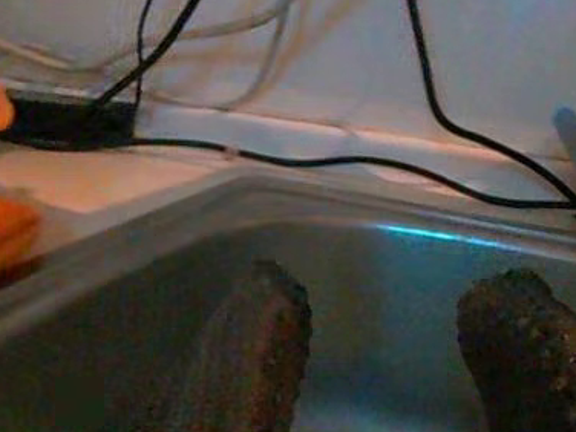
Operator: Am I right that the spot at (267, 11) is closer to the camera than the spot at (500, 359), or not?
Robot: no
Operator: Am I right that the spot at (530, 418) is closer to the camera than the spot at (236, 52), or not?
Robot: yes
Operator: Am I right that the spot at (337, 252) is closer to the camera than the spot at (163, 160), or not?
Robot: yes
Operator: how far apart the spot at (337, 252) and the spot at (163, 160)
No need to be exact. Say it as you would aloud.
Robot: seven inches
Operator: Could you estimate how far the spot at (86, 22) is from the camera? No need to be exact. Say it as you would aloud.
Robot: twenty-two inches
